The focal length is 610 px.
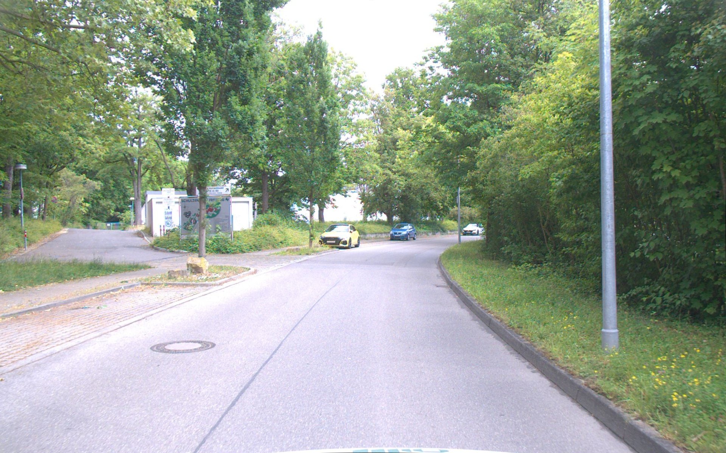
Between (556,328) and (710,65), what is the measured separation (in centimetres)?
339

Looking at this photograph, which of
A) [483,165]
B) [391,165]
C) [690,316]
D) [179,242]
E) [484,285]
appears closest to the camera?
[690,316]

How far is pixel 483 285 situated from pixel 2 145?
3301 cm

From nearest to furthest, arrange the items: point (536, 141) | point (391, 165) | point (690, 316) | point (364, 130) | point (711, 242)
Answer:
point (711, 242)
point (690, 316)
point (536, 141)
point (364, 130)
point (391, 165)

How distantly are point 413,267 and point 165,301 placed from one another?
40.0ft

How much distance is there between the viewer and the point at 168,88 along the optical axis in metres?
16.2

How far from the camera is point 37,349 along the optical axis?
737 centimetres

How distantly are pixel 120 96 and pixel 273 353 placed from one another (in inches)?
510

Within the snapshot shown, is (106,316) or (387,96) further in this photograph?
(387,96)

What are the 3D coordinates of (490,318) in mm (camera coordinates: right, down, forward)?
(1937, 1465, 9751)

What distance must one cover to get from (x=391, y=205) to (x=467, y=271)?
44.8 m

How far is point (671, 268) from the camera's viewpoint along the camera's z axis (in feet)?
29.3

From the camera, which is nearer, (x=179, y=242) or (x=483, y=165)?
(x=483, y=165)

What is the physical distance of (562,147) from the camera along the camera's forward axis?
1165 centimetres

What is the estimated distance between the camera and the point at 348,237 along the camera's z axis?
35.9m

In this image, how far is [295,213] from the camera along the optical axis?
2075 inches

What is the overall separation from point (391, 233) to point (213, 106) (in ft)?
126

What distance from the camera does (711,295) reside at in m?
8.93

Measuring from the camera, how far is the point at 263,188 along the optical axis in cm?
4630

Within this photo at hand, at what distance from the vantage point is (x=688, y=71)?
7376 millimetres

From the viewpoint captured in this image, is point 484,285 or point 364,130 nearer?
point 484,285

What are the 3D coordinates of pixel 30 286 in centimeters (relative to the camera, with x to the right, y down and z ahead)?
(-755, 136, 1361)

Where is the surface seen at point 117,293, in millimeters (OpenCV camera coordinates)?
(-5407, 1462, 13133)
